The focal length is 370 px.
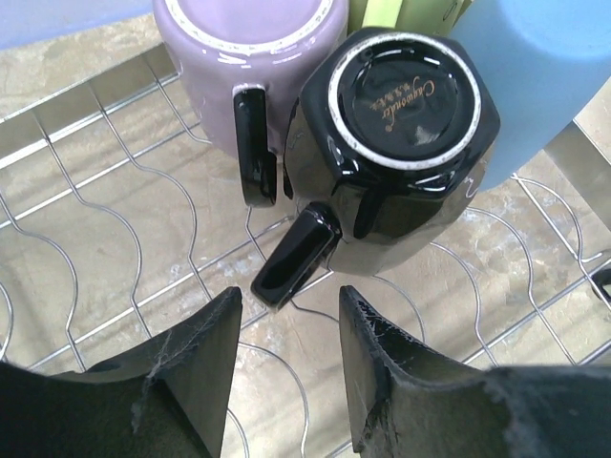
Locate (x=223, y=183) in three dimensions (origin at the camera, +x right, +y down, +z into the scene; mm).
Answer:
(-63, -36, 272)

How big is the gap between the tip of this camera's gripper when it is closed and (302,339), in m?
0.112

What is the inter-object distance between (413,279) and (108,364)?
0.712 ft

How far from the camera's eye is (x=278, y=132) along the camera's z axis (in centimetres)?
17.8

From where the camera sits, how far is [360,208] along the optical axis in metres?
0.119

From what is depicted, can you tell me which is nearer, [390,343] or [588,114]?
[390,343]

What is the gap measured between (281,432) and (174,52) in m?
0.223

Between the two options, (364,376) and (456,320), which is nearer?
(364,376)

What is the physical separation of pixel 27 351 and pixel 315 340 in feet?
0.627

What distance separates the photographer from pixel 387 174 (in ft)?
0.354

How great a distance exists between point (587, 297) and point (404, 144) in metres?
0.237

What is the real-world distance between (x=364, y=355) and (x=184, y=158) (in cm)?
23.2

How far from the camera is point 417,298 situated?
0.257 meters

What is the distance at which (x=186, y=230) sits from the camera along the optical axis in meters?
0.264

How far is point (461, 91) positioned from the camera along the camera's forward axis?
0.111 meters

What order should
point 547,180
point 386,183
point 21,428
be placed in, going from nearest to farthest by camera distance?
point 21,428 → point 386,183 → point 547,180

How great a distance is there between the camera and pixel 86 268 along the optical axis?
0.256m

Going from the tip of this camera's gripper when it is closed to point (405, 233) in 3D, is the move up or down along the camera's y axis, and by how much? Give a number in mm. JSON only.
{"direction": "up", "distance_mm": 24}

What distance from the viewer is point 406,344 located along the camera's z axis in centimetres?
8.8

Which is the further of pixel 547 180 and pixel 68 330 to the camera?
pixel 547 180

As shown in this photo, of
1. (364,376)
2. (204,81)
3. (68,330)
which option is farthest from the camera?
(68,330)

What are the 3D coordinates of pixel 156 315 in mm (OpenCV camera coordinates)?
(-105, 56, 251)

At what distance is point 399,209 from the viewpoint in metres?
0.117

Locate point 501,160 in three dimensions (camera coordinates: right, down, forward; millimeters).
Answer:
(97, -36, 186)

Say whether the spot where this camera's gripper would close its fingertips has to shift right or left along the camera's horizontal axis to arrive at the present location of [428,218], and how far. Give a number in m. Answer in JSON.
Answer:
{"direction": "right", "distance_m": 0.047}

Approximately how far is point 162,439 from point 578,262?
0.972ft

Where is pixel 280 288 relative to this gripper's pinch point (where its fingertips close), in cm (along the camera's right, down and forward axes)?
(-0.4, -0.2, 0.2)
